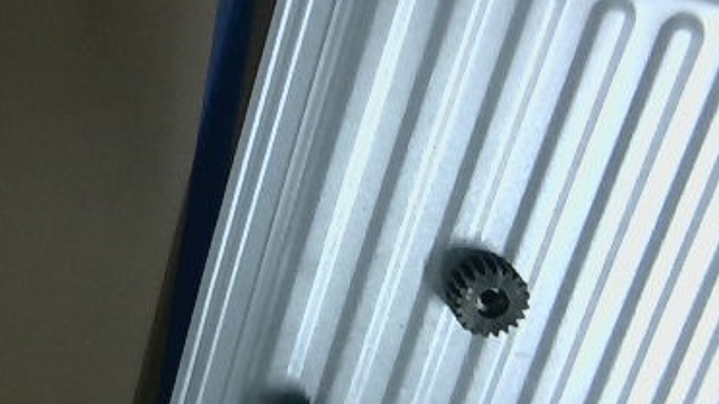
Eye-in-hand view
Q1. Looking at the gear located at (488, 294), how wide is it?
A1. Roughly 0.9 in

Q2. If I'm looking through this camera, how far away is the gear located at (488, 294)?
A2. Roughly 9.9 in

